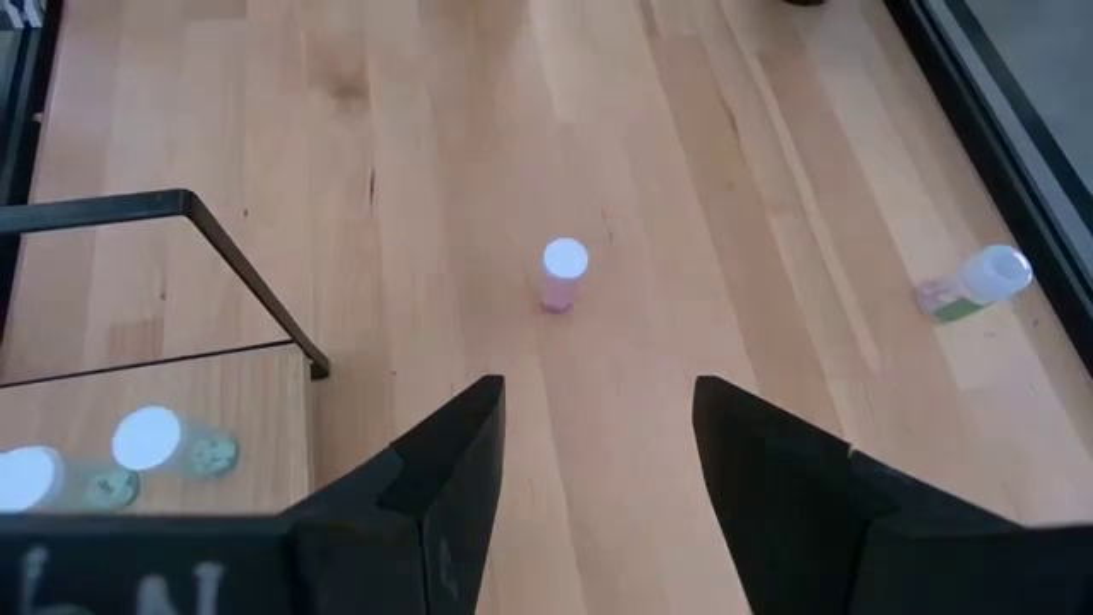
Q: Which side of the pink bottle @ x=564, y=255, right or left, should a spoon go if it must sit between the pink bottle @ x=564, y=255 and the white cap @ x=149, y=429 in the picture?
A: left
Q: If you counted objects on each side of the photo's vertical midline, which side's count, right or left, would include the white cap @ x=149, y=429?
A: left
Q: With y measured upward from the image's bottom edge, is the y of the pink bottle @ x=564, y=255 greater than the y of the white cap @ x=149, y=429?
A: yes
